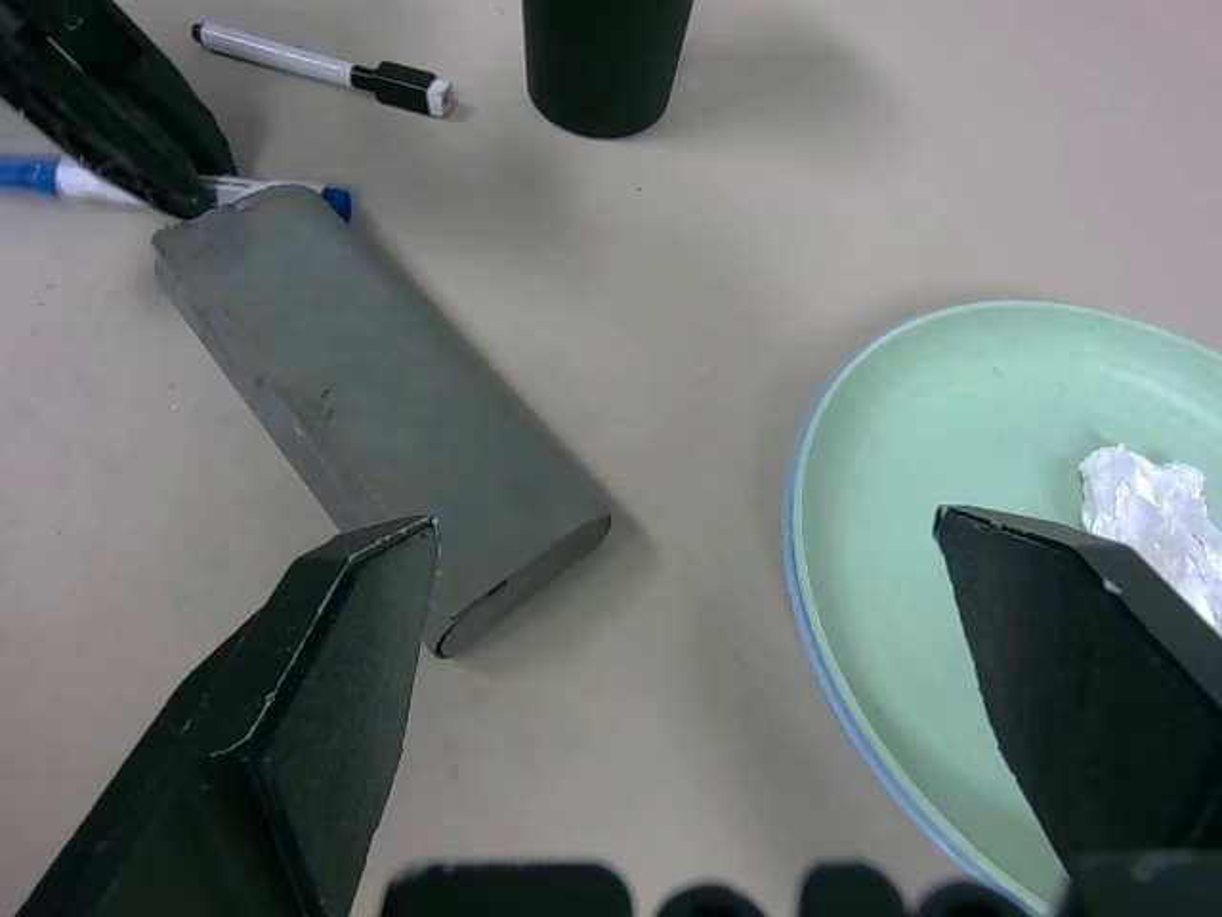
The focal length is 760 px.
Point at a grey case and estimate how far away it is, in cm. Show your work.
Location: (388, 415)
Edges: (288, 457), (455, 332)
Span in pixels = √((455 - 288)² + (457 - 332)²) = 209 px
Physical span ≈ 6.4 cm
Distance = focal length · physical span / span in pixels = 760 · 6.4 / 209 = 23.3 cm
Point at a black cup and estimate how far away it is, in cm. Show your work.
Location: (600, 56)
Edges: (527, 68), (674, 68)
Span in pixels = 674 - 527 = 147 px
Physical span ≈ 5.7 cm
Distance = focal length · physical span / span in pixels = 760 · 5.7 / 147 = 29.5 cm
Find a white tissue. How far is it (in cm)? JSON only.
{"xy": [1142, 505], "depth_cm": 22.9}
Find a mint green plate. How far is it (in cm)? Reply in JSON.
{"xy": [978, 405], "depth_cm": 25.0}
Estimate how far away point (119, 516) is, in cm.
22.0
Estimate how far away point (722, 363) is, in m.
0.260
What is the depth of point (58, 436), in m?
0.230
